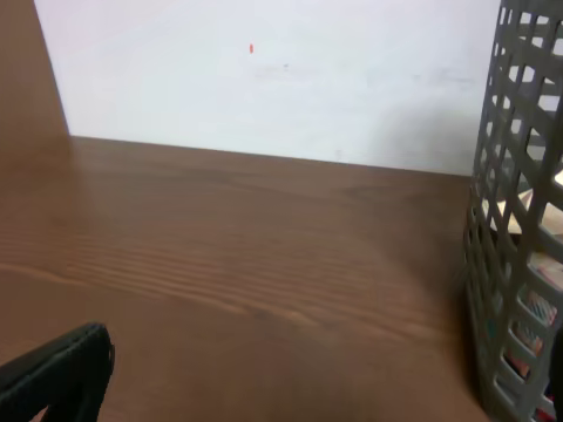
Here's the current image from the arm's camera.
Which is the more faraway one, pixel (420, 63) or pixel (188, 115)? -> Pixel (188, 115).
Along the viewing direction, how far away is the pale wall at (270, 70)? -> 0.578 m.
What's the distance to pixel (501, 294) from the camera position? -> 0.215 m.
Say how far the pale wall at (270, 70) is from pixel (420, 63). -> 0.218 m.
Where along the depth axis is pixel (222, 263), counting from the camera? -> 0.399 m.
